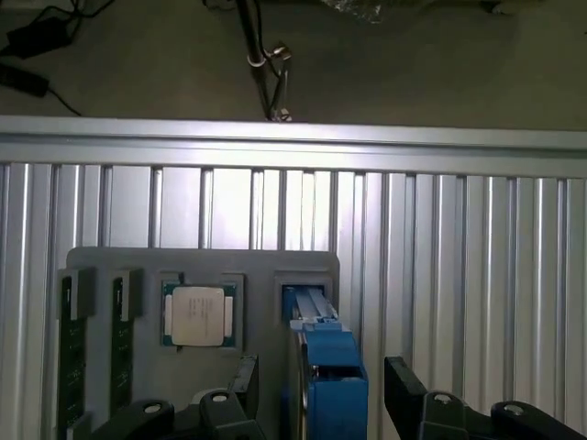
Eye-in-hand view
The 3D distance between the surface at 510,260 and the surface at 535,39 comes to 1.233 meters.
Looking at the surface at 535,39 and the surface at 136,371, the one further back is the surface at 535,39.
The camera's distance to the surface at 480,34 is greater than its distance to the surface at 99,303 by 0.881 meters.
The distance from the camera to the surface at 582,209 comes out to 0.284 meters.
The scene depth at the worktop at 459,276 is 0.280 meters.
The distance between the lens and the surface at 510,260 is 0.281 meters.
